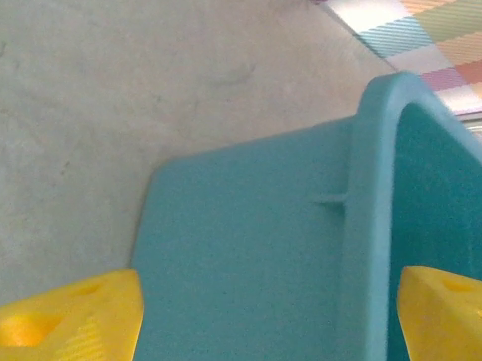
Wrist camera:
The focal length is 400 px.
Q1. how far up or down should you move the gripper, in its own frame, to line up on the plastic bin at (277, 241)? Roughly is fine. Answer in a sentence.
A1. The up/down move of the end effector in its own frame that lines it up with the plastic bin at (277, 241) is 0.05 metres down.

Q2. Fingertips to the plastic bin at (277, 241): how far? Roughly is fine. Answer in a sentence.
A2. The separation between the fingertips and the plastic bin at (277, 241) measures 0.09 metres.

